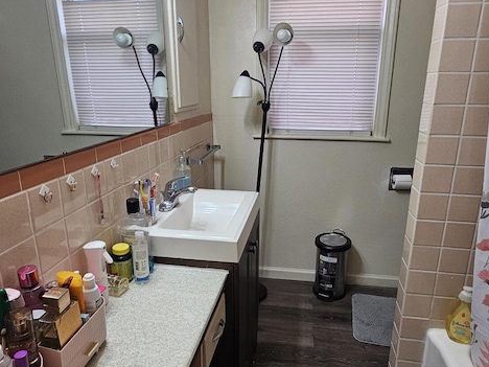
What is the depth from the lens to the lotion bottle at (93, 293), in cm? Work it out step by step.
Opposite edges: (89, 272), (92, 313)
Physical size across the view ≈ 9.7 cm
Size in pixels = sqrt((92 - 89)^2 + (313 - 272)^2) = 41 px
Focal length ≈ 350 px
Distance = focal length * physical size / size in pixels = 350 * 9.7 / 41 = 82.8 cm
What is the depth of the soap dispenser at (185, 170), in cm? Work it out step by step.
Opposite edges: (181, 151), (185, 189)
Physical size across the view ≈ 20.0 cm
Size in pixels = sqrt((185 - 181)^2 + (189 - 151)^2) = 38 px
Distance = focal length * physical size / size in pixels = 350 * 20.0 / 38 = 184.2 cm
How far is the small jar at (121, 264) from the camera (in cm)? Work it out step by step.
Opposite edges: (121, 241), (122, 277)
Physical size across the view ≈ 11.4 cm
Size in pixels = sqrt((122 - 121)^2 + (277 - 241)^2) = 36 px
Distance = focal length * physical size / size in pixels = 350 * 11.4 / 36 = 110.8 cm
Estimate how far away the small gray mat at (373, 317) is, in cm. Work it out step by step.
Opposite edges: (373, 294), (373, 345)
Physical size across the view ≈ 32.8 cm
Size in pixels = 345 - 294 = 51 px
Distance = focal length * physical size / size in pixels = 350 * 32.8 / 51 = 225.1 cm
